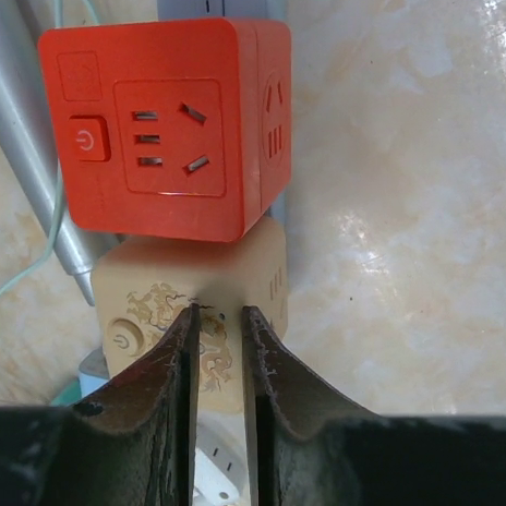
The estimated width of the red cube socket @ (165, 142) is 3.0 inches.
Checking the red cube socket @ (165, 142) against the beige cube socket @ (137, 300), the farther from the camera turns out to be the beige cube socket.
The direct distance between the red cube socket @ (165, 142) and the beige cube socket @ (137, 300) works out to 2.2 inches.
